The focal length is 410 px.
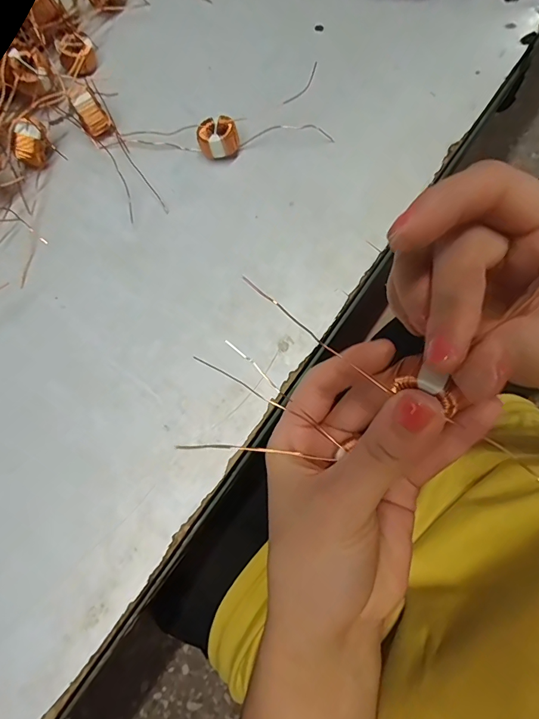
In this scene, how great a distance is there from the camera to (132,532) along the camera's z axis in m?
0.211

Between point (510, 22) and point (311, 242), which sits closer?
point (311, 242)

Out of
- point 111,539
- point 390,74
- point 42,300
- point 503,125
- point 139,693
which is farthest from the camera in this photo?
point 503,125

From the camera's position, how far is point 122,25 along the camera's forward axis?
0.291 m

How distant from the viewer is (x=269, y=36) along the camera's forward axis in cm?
28.9

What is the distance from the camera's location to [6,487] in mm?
216

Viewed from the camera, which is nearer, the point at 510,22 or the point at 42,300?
the point at 42,300

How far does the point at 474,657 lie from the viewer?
0.177 metres

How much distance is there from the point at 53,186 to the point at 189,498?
0.683 feet

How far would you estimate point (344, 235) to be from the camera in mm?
253

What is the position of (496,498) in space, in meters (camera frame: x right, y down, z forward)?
(0.142, 0.087, 0.257)

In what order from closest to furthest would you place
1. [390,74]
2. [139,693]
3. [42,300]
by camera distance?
[42,300]
[390,74]
[139,693]

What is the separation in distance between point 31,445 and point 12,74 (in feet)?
0.719

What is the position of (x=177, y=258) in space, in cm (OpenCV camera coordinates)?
(-5.5, -6.0, 24.8)

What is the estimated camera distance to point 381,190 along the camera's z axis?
0.262 meters

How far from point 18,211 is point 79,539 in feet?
0.646

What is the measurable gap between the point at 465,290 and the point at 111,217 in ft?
0.690

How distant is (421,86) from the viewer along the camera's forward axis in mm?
280

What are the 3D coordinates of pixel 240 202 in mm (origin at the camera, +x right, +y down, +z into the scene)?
(-18, -98, 257)

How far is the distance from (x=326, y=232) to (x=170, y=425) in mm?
147

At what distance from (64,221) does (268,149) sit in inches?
5.26

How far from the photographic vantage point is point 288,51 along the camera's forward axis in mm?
288
